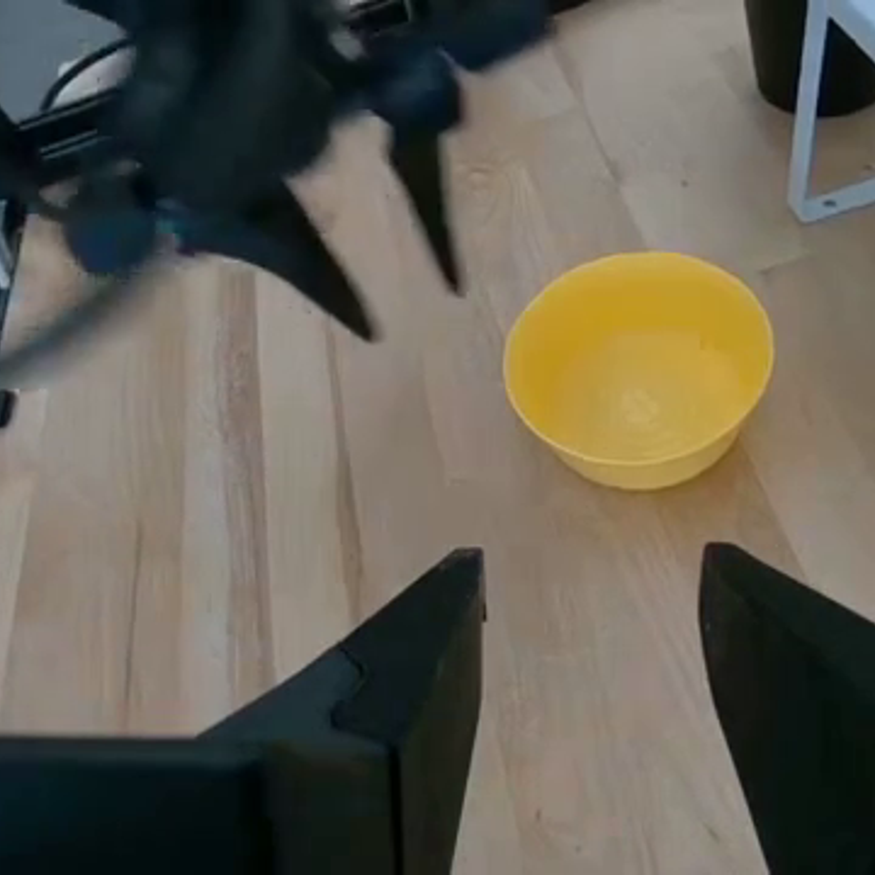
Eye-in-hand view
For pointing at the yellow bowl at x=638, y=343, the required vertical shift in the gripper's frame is down.
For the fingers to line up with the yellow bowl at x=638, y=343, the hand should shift 5cm to the right.
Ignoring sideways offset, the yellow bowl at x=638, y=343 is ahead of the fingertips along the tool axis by 30cm.
